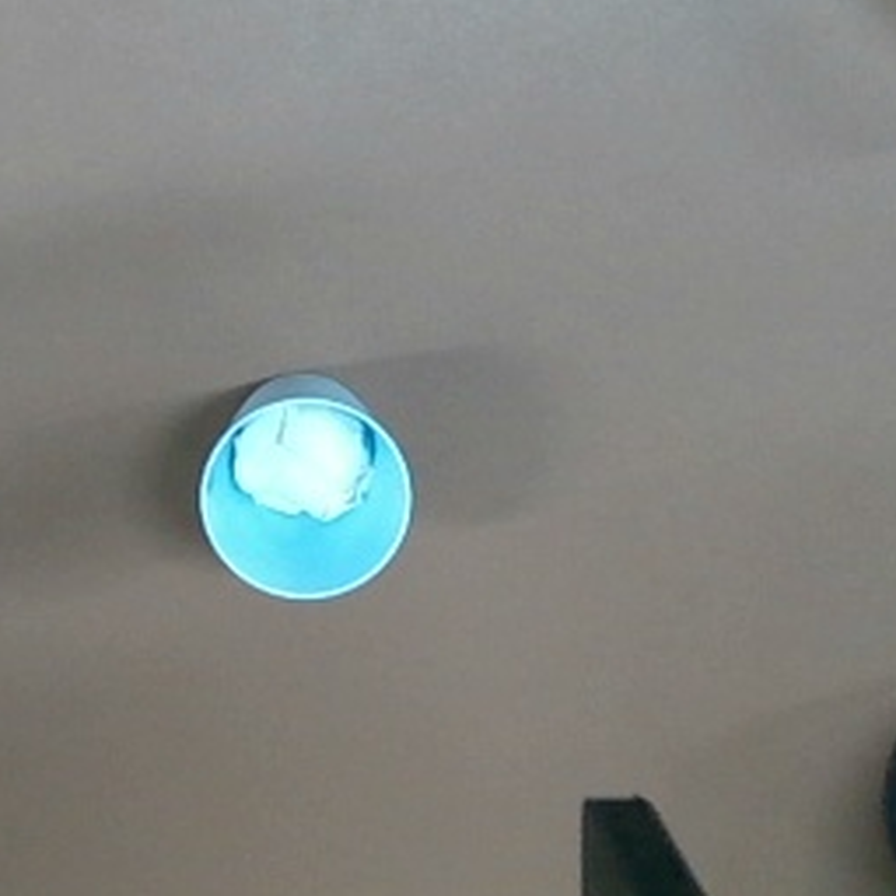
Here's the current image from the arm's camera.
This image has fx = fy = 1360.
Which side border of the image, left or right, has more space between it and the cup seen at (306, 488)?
right
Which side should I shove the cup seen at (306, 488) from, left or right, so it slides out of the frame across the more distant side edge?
left
